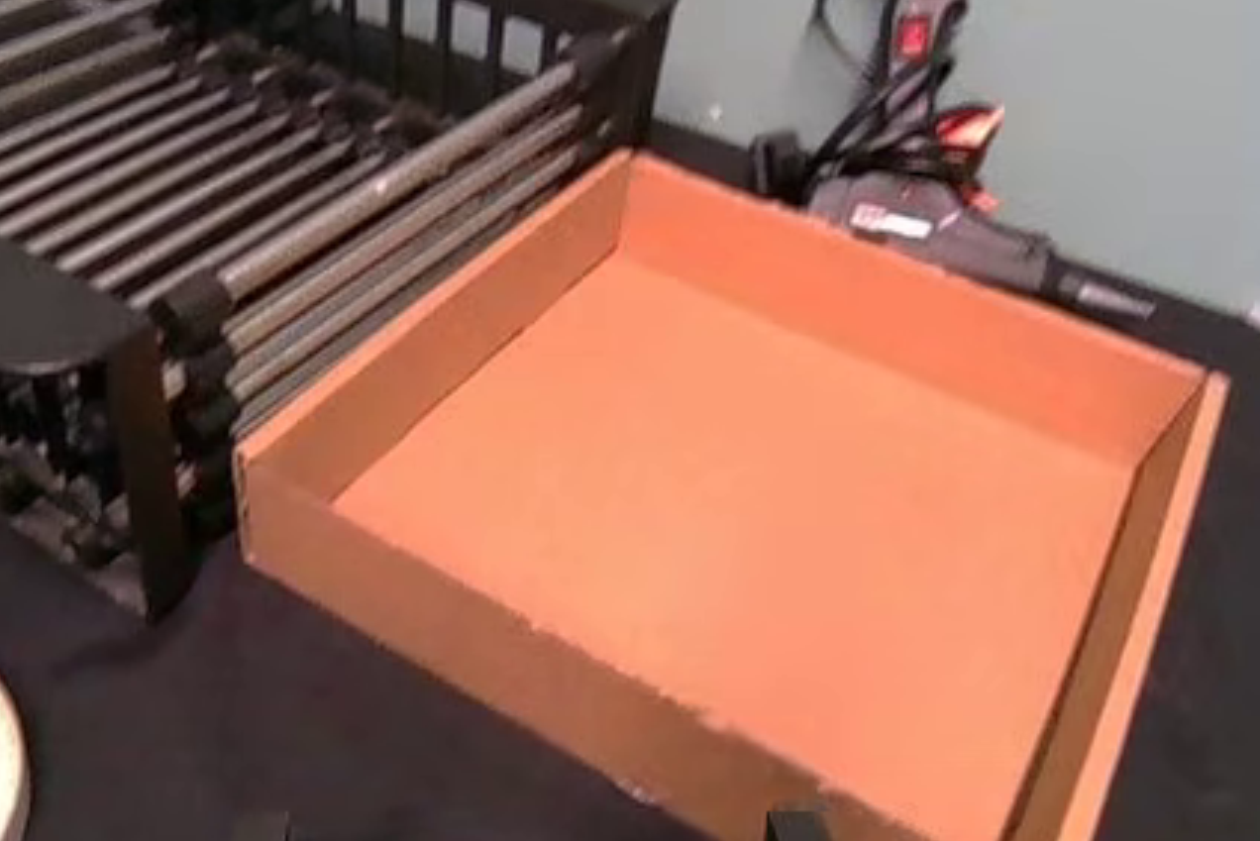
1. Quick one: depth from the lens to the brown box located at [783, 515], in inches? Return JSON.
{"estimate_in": 13.2}
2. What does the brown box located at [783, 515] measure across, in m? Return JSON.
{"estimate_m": 0.201}
